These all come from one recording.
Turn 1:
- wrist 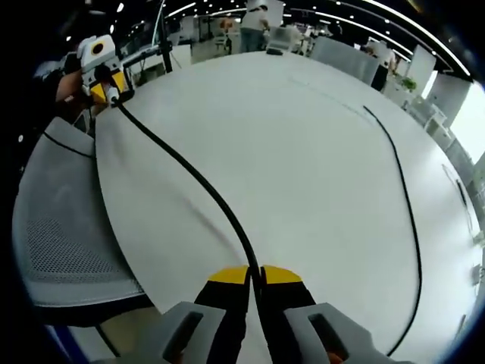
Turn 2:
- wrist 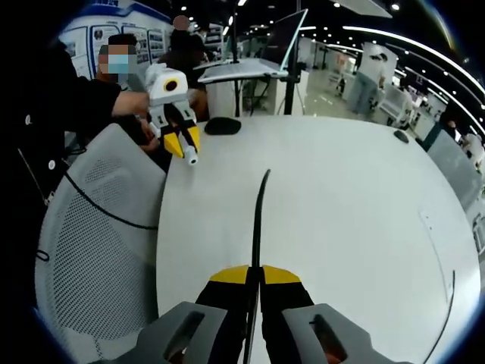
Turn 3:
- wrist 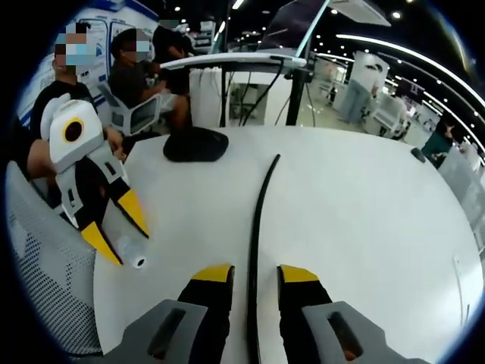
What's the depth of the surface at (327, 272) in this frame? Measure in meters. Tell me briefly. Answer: Close to 0.123 m.
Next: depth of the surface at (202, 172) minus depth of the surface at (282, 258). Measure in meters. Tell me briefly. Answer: Close to 0.071 m.
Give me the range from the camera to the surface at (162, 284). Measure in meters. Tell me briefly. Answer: Somewhere near 0.105 m.
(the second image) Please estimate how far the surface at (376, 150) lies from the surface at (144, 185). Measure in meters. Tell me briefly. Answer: Just about 0.636 m.
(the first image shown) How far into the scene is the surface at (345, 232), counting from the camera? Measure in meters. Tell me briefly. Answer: Roughly 0.167 m from the viewpoint.
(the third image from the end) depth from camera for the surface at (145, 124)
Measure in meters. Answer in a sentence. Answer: It's about 0.278 m away.
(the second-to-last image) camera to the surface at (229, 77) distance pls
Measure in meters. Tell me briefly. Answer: Somewhere near 0.376 m.
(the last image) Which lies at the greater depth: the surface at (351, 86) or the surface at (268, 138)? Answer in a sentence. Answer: The surface at (351, 86) is further.
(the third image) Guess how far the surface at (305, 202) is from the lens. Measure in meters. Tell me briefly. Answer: 0.182 m.
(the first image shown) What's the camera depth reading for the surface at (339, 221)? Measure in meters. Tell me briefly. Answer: Looks like 0.175 m.
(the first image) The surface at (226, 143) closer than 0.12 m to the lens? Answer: no
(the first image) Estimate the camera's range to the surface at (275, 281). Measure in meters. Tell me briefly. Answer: 0.078 m.
